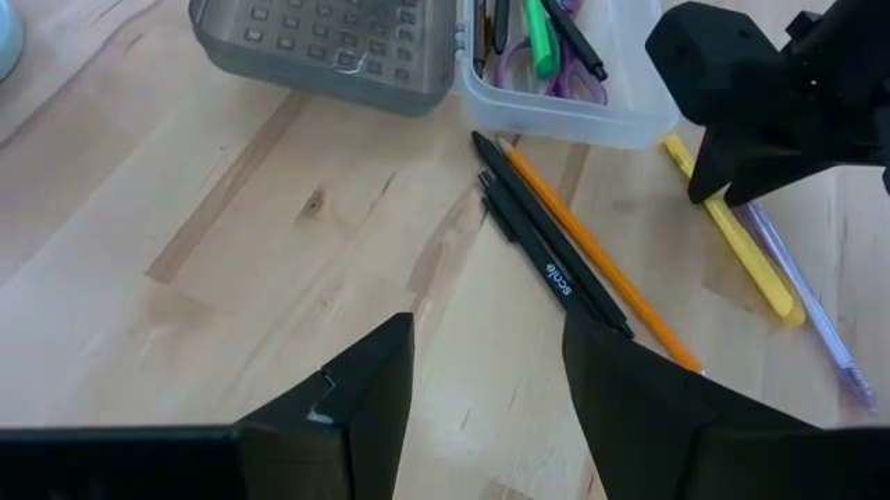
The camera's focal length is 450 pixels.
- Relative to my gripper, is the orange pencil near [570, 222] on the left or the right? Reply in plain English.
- The orange pencil near [570, 222] lies to the gripper's right.
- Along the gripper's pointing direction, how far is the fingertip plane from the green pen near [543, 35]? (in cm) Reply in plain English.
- The fingertips would come level with the green pen near [543, 35] after a forward move of 22.3cm.
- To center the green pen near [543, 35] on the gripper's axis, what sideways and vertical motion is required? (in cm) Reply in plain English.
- In the tool frame, pointing the fingers straight at the green pen near [543, 35] calls for a shift of 5.0cm right and 9.0cm up.
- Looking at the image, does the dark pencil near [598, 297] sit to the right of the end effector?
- yes
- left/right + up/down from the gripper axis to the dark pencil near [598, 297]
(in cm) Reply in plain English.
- The alignment correction needed for the dark pencil near [598, 297] in the gripper frame is 6.9cm right and 4.8cm down.
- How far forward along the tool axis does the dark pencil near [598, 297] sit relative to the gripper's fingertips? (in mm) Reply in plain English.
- Only counting the approach direction, the dark pencil near [598, 297] is forward of the fingertip plane by 121mm.
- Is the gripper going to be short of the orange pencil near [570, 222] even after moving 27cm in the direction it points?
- no
